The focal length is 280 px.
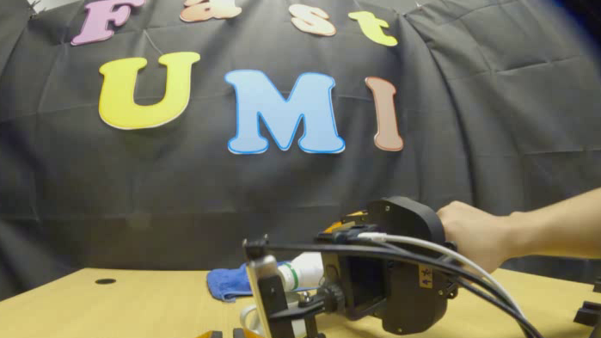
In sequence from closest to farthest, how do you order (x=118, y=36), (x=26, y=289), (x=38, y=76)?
(x=26, y=289), (x=38, y=76), (x=118, y=36)

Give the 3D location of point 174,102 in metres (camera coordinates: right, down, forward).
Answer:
(-0.371, -0.245, 0.755)

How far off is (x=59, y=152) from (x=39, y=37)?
2.246 ft

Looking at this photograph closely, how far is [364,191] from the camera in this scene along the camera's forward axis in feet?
2.892

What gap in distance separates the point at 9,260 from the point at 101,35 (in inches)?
40.00

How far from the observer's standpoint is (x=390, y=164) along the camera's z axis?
3.082 feet

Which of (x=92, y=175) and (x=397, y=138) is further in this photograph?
(x=397, y=138)

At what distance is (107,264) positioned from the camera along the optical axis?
2.091 ft

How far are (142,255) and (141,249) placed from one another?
0.064 ft

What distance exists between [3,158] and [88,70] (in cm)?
46.3

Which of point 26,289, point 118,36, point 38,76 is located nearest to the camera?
point 26,289

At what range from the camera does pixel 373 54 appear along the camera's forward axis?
3.321ft

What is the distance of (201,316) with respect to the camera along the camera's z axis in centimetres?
39.5

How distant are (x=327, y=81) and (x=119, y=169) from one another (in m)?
0.751

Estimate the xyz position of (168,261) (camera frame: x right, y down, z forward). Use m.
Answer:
(-0.383, 0.312, 0.694)

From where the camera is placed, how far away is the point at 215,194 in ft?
2.456

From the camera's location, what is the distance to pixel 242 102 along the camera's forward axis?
0.820 m

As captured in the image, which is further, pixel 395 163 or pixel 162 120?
pixel 395 163

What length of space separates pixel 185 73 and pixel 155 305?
77.5cm

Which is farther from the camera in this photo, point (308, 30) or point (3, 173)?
point (308, 30)

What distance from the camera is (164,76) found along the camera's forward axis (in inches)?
30.34

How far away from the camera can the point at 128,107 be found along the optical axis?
70.3 centimetres

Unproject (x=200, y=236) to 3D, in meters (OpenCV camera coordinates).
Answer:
(-0.284, 0.219, 0.724)
